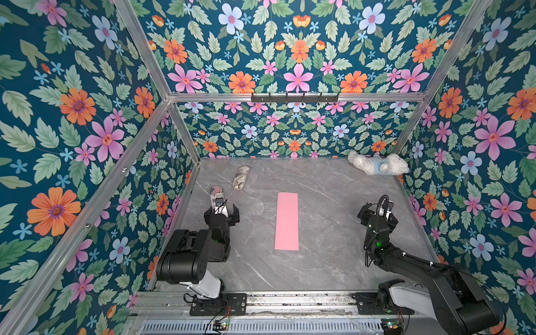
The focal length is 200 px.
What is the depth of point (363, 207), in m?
0.80
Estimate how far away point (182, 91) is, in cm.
93.9
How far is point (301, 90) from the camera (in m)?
0.94
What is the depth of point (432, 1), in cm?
69.6
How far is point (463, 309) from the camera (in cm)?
41.9
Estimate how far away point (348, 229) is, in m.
0.94
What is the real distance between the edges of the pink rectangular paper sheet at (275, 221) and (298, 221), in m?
0.11
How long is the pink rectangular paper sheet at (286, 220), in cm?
29.7
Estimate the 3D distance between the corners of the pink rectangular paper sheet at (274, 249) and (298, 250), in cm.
10.7
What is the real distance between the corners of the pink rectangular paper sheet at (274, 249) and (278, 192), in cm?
29.2
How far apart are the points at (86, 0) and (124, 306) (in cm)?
97.1
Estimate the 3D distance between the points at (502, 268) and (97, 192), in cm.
126.0
